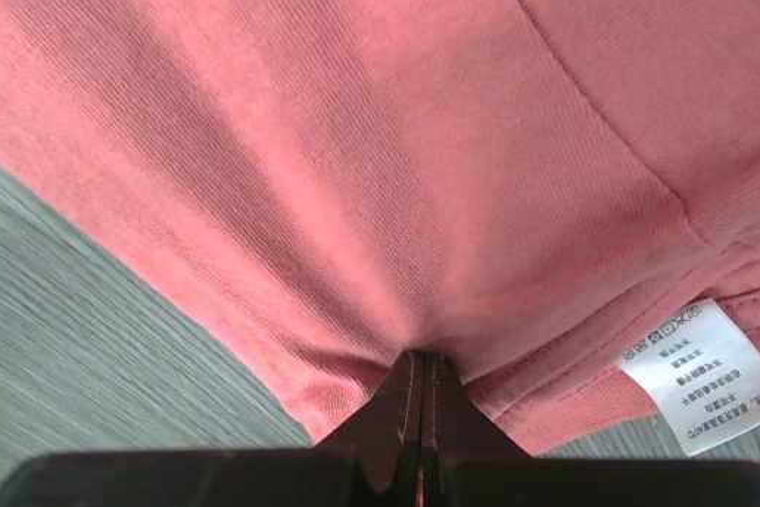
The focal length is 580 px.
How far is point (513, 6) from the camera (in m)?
0.089
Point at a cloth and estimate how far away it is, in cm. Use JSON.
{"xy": [489, 154], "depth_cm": 10.6}
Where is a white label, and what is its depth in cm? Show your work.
Location: (700, 367)
Opposite edges: (662, 413), (751, 345)
Apparent size = sqrt((751 - 662)^2 + (413 - 345)^2) = 112 px
Physical size: about 2.6 cm
Distance from the camera = focal length * physical size / apparent size = 580 * 2.6 / 112 = 13.5 cm
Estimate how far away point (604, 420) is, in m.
0.151
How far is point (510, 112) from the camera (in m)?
0.101
